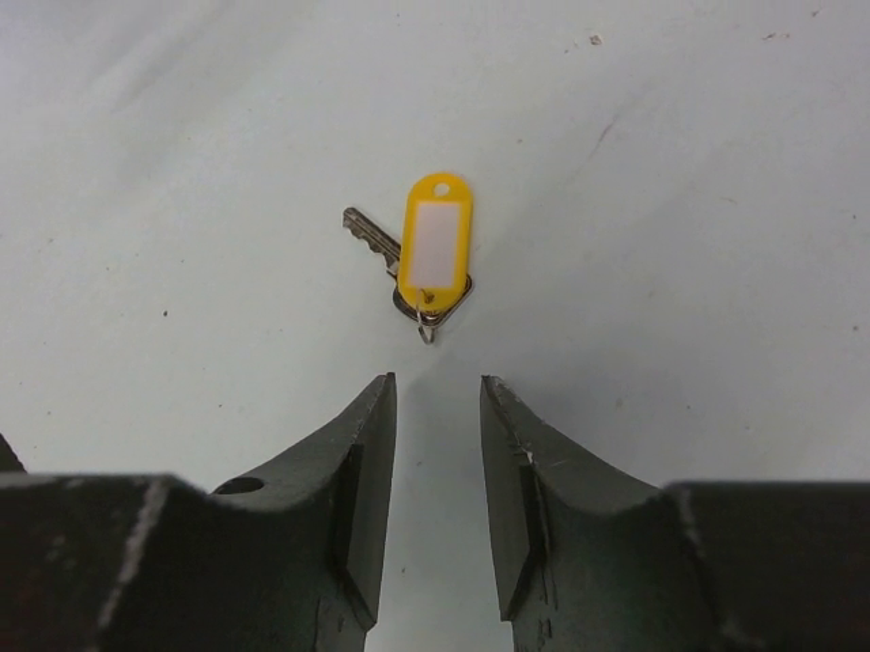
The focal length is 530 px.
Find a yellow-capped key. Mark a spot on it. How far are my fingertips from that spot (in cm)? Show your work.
Where the fingertips would meet: at (436, 389), depth ≈ 14.9 cm
Yellow-capped key: at (437, 237), depth ≈ 17.9 cm
Ahead = object depth − fingertip depth = 17.9 − 14.9 = 3.0 cm
Right of the fingertips ≈ 0.0 cm
Down from the fingertips ≈ -4.8 cm
Total distance = √(ahead² + right² + down²) = √(3.0² + 0.0² + (-4.8)²) = 5.7 cm
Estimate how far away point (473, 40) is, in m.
0.20
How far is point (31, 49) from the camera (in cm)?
22.6
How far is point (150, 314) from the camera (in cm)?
19.1
